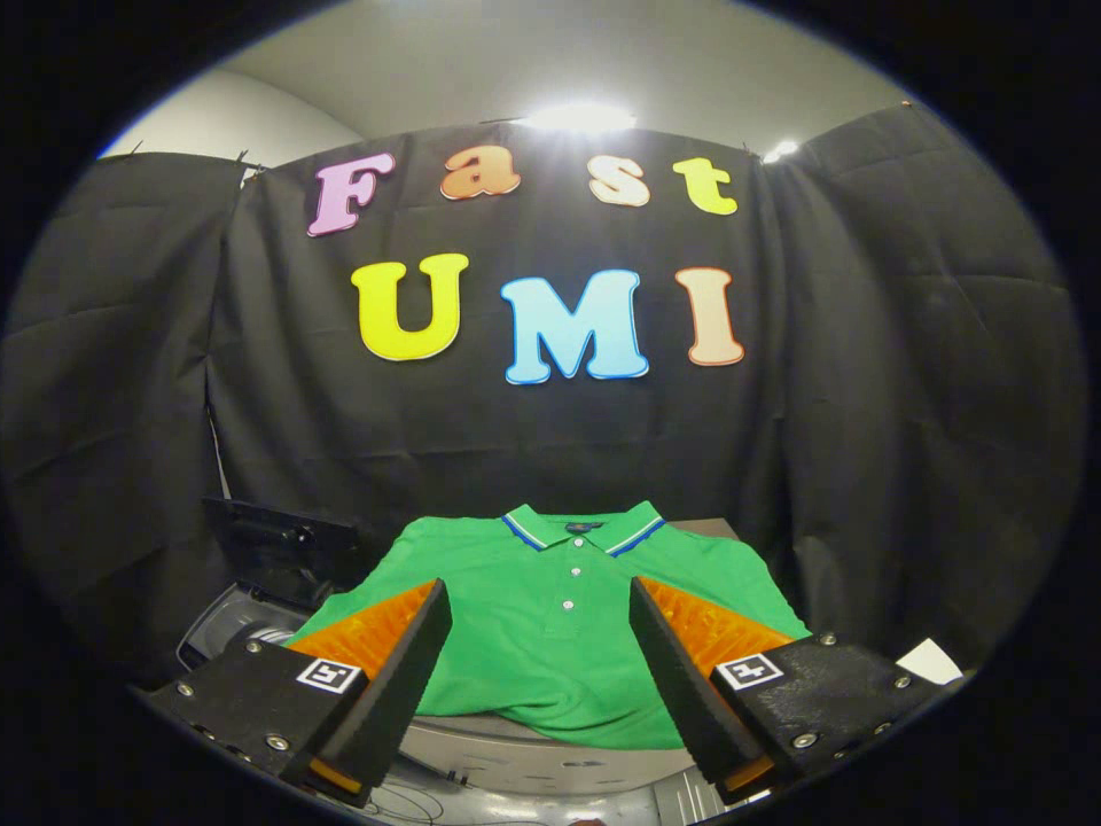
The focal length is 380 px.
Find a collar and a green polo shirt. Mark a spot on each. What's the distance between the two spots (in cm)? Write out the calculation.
Collar: at (625, 529), depth ≈ 37.1 cm
Green polo shirt: at (544, 667), depth ≈ 20.4 cm
Difference across the image ≈ 10.5 cm
Depth difference = 37.1 - 20.4 = 16.7 cm
Distance = √(difference across the image² + depth difference²) = √(10.5² + 16.7²) = 19.7 cm
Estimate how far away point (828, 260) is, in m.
0.658
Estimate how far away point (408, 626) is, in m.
0.104
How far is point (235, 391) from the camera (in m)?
0.771
